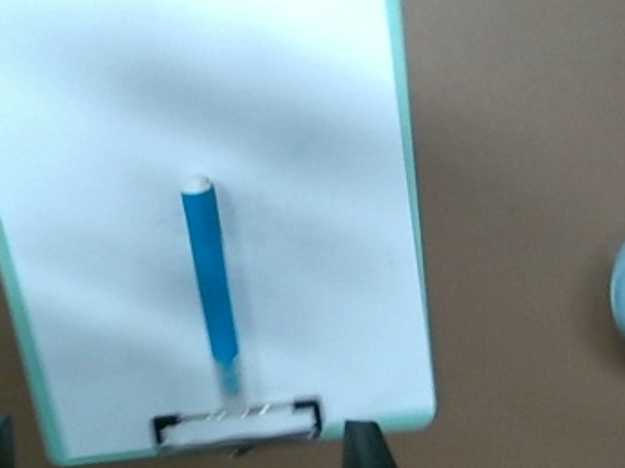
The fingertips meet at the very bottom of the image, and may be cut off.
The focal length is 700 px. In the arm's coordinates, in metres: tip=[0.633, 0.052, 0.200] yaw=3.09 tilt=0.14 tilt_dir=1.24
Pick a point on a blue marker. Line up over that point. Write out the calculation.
Blue marker: at (199, 201)
Where the gripper would land: (219, 217)
Error right in the picture ≈ -0.010 m
Error up in the picture ≈ 0.010 m
Picture right, in the arm's axes = (cos(yaw), sin(yaw)) = (cos(3.09), sin(3.09)) = (-0.999, 0.052)
Picture up, in the arm's axes = (-sin(yaw), cos(yaw)) = (-0.052, -0.999)
Move = error right · picture right + error up · picture up = -0.010 · (-0.999, 0.052) + 0.010 · (-0.052, -0.999) = (0.009, -0.011) m
Goal = tip + move = (0.633, 0.052) + (0.009, -0.011) = (0.642, 0.041) m
Length of the move = √(0.009² + (-0.011)²) = 0.014 m
Lined up already (within 0.02 m)? 0.014 < 0.02, so yes
